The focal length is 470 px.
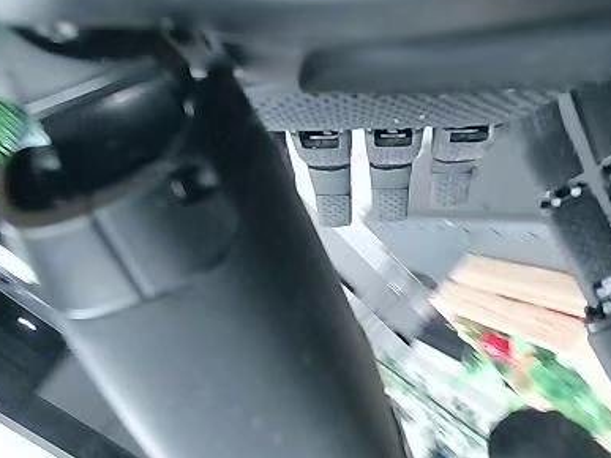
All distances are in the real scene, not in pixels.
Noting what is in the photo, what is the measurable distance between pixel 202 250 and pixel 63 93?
2.3 centimetres

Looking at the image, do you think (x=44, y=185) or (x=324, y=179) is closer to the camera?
(x=44, y=185)

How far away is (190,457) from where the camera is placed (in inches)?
2.58

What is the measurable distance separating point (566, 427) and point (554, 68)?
0.10m

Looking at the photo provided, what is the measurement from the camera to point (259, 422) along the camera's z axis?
0.209ft

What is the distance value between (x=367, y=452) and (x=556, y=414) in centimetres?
7.7

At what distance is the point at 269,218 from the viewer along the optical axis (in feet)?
0.20

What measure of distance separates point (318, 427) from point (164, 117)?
0.05 meters

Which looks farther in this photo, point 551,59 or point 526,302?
point 526,302

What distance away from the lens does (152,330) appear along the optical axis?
5.8 cm

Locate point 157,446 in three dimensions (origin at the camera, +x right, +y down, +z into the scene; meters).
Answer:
(-0.021, 0.031, 0.066)

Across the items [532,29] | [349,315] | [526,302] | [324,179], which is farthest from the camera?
[526,302]

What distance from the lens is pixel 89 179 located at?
59mm

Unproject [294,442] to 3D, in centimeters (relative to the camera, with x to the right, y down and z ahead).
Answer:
(-0.2, 3.1, 6.6)

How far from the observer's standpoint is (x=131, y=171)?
2.28 inches

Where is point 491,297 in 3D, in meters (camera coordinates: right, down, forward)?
(0.331, 0.121, 0.822)

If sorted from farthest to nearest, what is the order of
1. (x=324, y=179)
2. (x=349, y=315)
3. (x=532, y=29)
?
1. (x=324, y=179)
2. (x=349, y=315)
3. (x=532, y=29)

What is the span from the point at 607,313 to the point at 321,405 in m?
0.14

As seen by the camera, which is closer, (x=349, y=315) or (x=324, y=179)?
(x=349, y=315)

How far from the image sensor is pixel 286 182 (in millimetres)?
66

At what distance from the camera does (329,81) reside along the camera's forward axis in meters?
0.06

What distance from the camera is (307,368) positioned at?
64 mm

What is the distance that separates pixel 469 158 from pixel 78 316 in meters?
0.12
